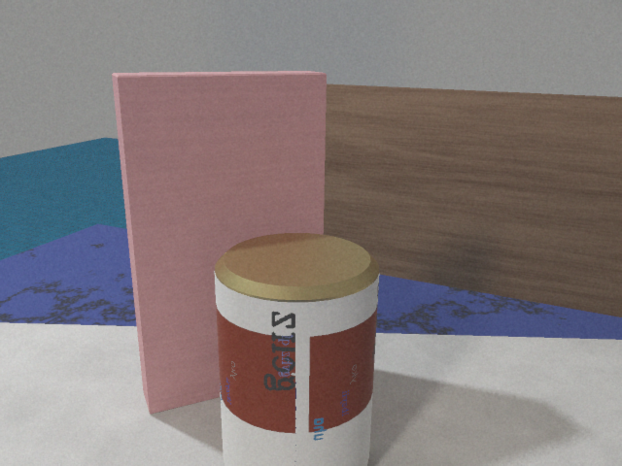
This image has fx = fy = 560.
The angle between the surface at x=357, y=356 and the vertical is 0 deg.
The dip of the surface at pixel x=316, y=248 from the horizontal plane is 0 deg.
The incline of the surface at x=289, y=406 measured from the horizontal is 90 deg.
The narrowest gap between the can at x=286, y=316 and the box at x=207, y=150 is 0.027 m.
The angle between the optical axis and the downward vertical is 71 deg.
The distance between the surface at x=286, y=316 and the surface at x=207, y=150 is 0.108 m.
